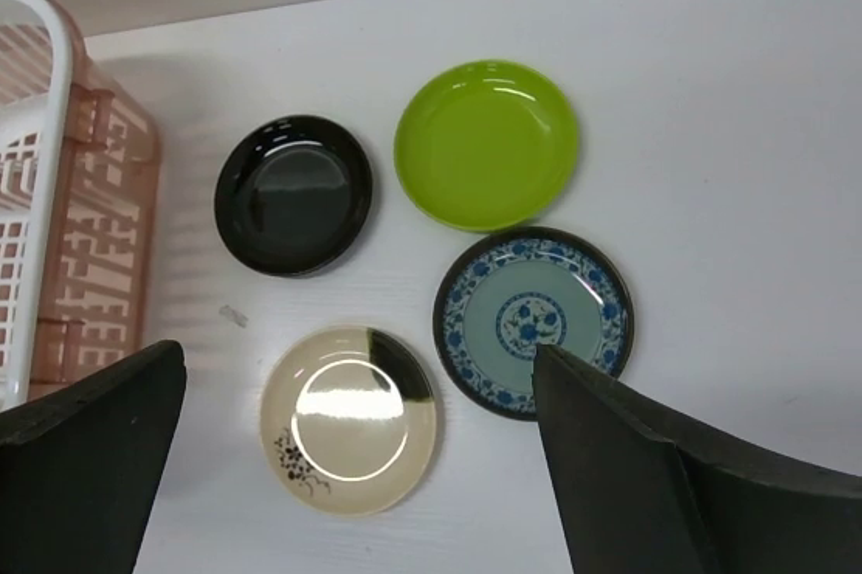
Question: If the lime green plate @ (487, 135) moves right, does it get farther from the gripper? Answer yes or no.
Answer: yes

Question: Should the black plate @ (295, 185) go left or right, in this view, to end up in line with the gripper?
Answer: right

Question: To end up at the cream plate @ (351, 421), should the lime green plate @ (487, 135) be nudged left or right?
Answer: left

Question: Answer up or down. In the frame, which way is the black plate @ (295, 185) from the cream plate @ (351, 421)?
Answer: up

